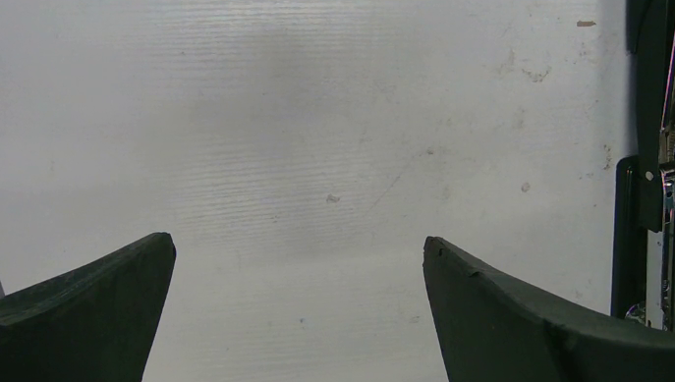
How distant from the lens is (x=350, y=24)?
25.4cm

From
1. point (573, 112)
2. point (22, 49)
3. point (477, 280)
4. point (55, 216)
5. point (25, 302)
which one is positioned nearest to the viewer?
point (25, 302)

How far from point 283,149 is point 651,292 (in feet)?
0.950

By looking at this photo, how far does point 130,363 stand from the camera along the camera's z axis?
111mm

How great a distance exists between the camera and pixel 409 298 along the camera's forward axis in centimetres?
32.3

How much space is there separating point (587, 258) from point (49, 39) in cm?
39.5

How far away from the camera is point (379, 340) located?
0.332m

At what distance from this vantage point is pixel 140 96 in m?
0.249

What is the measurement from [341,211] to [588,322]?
22.0cm

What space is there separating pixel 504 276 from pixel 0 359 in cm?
10.3

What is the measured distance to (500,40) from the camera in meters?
0.271

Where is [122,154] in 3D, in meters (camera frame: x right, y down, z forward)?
(-0.135, -0.023, 0.258)

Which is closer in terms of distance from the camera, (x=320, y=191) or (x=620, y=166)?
(x=320, y=191)

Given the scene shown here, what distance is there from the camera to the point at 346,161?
0.924 ft

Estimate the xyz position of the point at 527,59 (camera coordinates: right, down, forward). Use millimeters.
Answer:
(120, -84, 278)

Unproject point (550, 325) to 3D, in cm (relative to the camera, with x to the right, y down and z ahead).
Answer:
(3.6, 2.3, 7.4)

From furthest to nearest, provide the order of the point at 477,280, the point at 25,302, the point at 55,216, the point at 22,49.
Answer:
the point at 55,216, the point at 22,49, the point at 477,280, the point at 25,302

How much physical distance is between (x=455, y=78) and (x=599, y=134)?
0.114 meters

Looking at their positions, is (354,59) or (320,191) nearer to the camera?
(354,59)

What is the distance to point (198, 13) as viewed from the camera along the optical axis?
0.240 meters

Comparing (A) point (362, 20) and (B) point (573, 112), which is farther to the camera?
(B) point (573, 112)

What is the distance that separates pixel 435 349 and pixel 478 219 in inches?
4.44

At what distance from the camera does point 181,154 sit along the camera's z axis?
0.865 ft
